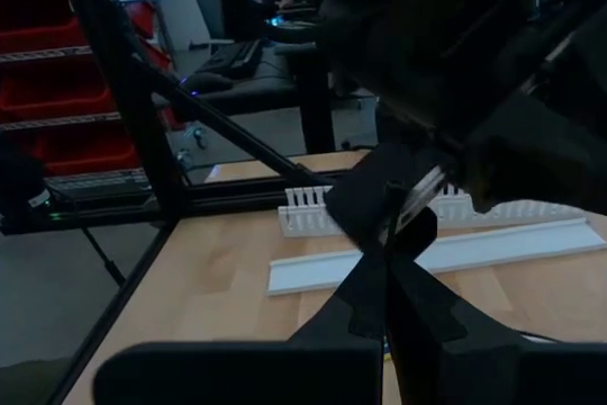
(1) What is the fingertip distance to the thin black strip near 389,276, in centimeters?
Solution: Approx. 2.1cm.
